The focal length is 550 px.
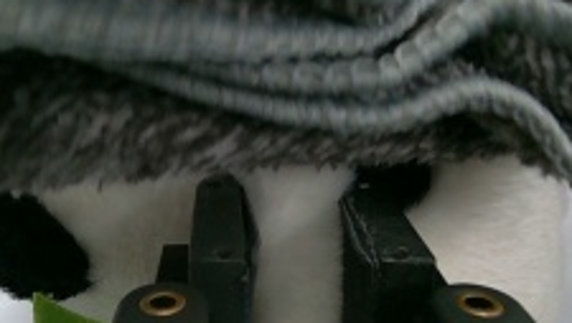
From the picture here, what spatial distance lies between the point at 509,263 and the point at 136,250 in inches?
2.91

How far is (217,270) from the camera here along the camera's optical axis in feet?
0.245

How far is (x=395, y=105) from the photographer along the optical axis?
0.291 ft

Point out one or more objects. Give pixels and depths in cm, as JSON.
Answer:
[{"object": "black-and-white panda toy", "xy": [298, 253], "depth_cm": 9.4}]

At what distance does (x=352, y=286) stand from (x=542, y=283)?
0.137ft

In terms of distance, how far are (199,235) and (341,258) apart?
0.026m

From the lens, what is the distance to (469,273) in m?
0.100

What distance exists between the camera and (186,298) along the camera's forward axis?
2.78 inches

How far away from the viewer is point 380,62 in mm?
88

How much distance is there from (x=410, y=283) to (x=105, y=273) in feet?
0.245

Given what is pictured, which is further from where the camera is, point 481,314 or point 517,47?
point 517,47

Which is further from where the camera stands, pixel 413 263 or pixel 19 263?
pixel 19 263

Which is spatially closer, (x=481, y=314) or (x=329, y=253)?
(x=481, y=314)

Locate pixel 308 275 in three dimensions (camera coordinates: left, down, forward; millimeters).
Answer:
(-4, 20, 94)

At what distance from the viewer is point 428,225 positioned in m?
0.101

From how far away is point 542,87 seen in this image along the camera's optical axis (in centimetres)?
9.5

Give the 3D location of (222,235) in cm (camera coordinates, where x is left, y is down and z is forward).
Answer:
(1.0, 1.1, 8.1)

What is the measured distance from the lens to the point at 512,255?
101mm
